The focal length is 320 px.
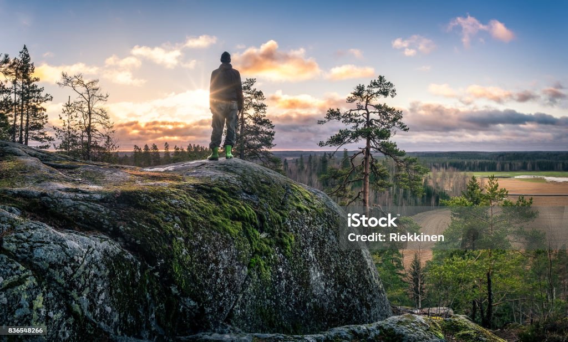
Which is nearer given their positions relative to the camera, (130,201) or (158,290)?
(158,290)

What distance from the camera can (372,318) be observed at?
251 inches

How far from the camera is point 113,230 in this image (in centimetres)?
391

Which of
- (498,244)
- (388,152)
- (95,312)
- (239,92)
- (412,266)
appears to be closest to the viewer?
(95,312)

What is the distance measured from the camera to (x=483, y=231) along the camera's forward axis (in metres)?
23.4

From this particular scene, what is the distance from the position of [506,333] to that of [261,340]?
67.4 feet

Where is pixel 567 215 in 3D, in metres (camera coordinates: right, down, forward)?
(43.16, 6.76, 48.28)

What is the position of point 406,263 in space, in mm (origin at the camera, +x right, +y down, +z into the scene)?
(24846, 18620, 64062)

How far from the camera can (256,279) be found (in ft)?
16.4

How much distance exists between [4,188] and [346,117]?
17967 mm

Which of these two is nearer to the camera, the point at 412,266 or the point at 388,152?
the point at 388,152

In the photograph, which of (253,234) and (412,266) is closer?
(253,234)

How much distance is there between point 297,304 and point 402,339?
5.59ft

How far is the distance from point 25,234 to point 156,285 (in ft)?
4.80

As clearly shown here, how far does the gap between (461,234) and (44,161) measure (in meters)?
26.1

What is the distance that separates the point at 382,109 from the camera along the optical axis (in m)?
19.5

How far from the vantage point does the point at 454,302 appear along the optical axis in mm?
35656

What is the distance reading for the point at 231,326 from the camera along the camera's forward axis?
4402 mm

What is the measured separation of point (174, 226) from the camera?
4426 mm

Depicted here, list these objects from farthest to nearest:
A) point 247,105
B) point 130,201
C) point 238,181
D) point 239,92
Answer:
1. point 247,105
2. point 239,92
3. point 238,181
4. point 130,201

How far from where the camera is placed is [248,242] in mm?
5227

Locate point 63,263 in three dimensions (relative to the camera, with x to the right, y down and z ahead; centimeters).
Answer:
(-213, 89, 305)

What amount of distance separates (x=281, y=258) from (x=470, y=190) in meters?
26.9
